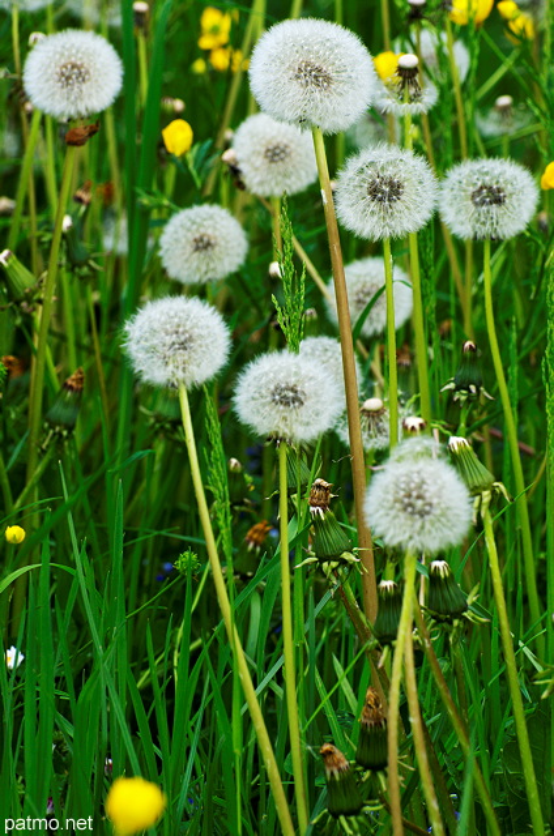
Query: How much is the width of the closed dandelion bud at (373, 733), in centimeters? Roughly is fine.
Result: 1 cm.
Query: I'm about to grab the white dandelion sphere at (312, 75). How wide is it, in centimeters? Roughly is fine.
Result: 5 cm.
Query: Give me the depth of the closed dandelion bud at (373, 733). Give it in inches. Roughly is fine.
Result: 22 in.
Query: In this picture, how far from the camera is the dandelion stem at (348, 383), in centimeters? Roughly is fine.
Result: 62 cm.
